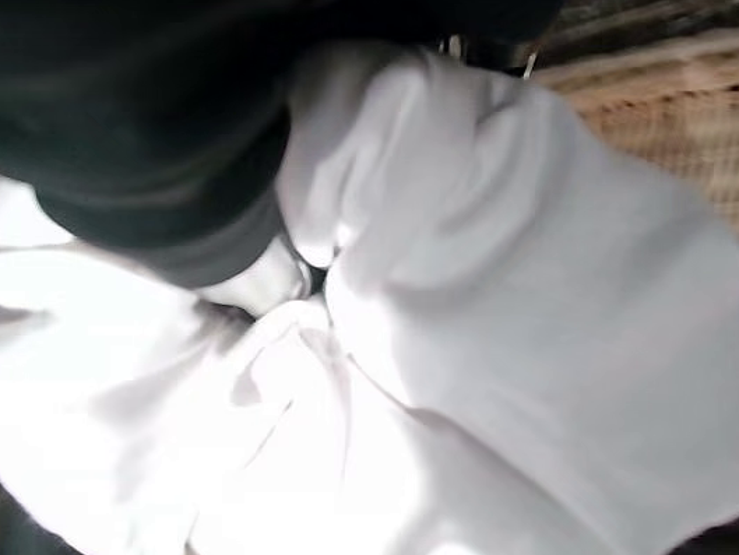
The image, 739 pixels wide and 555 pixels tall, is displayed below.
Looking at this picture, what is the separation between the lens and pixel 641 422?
97 mm

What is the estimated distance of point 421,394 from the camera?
0.316 ft

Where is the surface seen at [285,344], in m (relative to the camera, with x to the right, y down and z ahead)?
(-0.019, 0.015, 0.098)

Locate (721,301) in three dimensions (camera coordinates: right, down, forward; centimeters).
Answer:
(6.9, 0.5, 9.3)

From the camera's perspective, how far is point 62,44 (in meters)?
0.053

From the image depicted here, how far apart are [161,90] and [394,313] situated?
0.185ft

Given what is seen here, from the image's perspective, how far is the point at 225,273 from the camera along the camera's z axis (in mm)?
90

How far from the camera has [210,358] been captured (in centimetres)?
10.1

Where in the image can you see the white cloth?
(468, 352)

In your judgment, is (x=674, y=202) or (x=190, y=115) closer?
(x=190, y=115)

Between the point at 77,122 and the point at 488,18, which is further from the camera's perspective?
the point at 488,18

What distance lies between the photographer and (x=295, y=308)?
0.098 m

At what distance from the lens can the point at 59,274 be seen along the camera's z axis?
8.7cm

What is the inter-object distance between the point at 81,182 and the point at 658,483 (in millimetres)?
128

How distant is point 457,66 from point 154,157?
0.059 meters

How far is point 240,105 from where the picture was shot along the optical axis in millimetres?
73

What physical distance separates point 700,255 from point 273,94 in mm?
87
